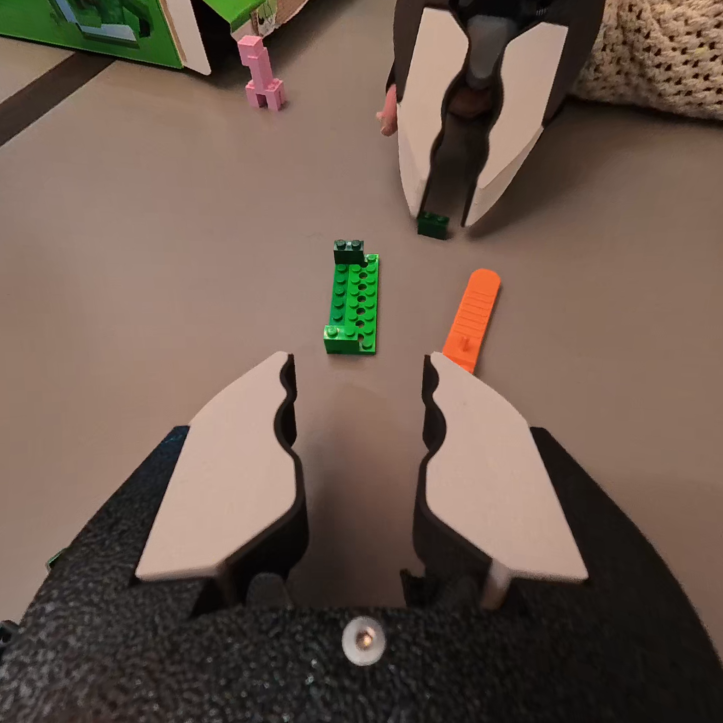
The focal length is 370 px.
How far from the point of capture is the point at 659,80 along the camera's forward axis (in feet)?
0.832

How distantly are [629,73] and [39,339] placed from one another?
1.292 feet

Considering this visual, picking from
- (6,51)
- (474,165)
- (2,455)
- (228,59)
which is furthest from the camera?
(6,51)

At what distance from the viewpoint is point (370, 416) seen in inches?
6.52

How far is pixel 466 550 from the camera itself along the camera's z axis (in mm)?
64

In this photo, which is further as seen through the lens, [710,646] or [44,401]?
[44,401]

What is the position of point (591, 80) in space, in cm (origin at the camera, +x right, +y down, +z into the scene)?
(15.8, -19.0, 26.6)

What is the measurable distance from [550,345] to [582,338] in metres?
0.017

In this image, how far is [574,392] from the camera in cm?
16.8

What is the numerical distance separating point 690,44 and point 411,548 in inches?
13.24

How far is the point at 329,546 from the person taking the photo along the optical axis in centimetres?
13.9

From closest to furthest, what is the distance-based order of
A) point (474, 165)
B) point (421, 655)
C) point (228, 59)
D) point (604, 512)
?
point (421, 655), point (604, 512), point (474, 165), point (228, 59)

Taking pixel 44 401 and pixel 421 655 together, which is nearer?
pixel 421 655

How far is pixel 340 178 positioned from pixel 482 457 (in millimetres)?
225

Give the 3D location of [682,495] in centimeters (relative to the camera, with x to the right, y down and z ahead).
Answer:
(12.7, 5.3, 14.4)

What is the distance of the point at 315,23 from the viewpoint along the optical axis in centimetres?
37.1

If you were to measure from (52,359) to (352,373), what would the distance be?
0.498 ft

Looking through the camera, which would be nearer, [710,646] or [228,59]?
[710,646]

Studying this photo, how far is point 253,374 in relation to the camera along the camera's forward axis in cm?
11.1

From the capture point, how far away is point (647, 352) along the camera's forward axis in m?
0.178

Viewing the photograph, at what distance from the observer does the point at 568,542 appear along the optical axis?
6.4 cm

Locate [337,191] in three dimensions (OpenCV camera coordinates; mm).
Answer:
(-15, -108, 245)

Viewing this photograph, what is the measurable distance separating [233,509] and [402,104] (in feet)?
0.693
